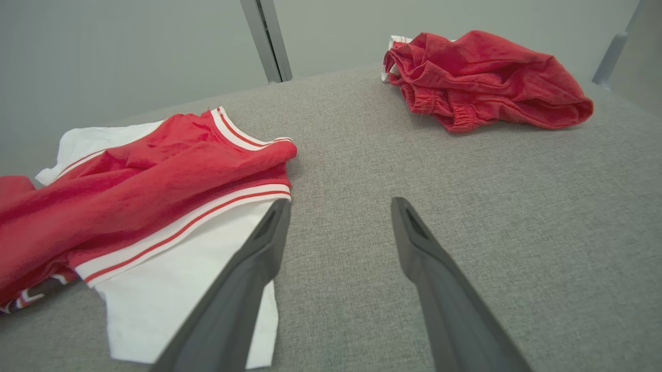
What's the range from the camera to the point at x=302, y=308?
Roughly 15.6 cm.
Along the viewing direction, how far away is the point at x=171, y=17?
Roughly 60.7 cm.
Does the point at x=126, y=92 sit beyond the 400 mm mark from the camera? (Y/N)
Y.
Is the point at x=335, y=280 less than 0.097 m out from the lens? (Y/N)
N.
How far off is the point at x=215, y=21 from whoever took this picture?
Roughly 62.5 cm.
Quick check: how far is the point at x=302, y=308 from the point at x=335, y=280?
Roughly 2.6 cm.
